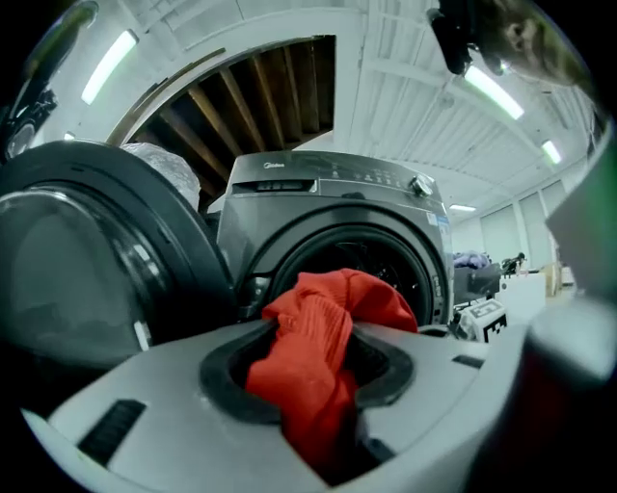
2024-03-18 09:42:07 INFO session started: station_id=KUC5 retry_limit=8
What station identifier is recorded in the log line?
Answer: The station identifier recorded is KUC5.
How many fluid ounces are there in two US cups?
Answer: 16 fluid ounces
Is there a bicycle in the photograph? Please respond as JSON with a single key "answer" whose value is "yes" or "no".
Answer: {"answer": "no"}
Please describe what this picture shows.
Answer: A wide-angle view from a gripper shows it holding a piece of fabric in front of an open front-loading laundry machine in a room with ceiling lights.
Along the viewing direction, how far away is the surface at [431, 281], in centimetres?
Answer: 28.2 centimetres.
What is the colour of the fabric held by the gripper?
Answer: Red
